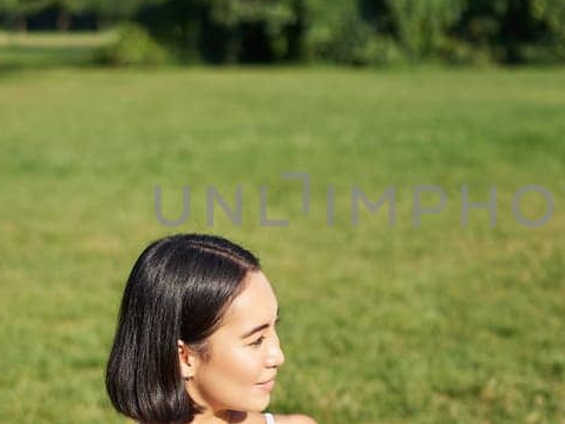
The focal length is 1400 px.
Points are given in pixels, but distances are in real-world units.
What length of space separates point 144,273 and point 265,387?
33 cm

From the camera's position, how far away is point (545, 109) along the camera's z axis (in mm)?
22379

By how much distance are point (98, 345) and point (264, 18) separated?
3490 cm

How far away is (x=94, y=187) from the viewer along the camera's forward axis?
14172mm

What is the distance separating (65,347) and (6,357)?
31 cm

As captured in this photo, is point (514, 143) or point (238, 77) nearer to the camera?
point (514, 143)

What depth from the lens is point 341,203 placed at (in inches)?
500

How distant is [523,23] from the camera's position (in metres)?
39.6

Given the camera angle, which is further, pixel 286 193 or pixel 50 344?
pixel 286 193

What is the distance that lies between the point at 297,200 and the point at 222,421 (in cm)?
1030

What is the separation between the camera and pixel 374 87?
30.0m

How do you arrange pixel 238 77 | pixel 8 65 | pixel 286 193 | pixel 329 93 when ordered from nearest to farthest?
pixel 286 193 → pixel 329 93 → pixel 238 77 → pixel 8 65

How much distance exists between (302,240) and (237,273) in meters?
8.28

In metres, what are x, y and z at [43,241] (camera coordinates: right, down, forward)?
(-1.81, 0.22, 10.95)

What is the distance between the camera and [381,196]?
42.9 feet

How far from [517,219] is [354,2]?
29695mm

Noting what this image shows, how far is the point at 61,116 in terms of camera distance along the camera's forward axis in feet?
77.0

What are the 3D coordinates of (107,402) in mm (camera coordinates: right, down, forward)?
(-776, 852, 6409)

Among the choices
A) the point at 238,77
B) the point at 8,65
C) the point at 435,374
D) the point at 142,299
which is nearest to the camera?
the point at 142,299

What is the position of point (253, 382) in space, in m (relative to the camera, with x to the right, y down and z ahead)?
(-0.05, 0.32, 2.64)

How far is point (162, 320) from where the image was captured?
101 inches

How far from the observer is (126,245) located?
10.7m

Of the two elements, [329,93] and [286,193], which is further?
[329,93]
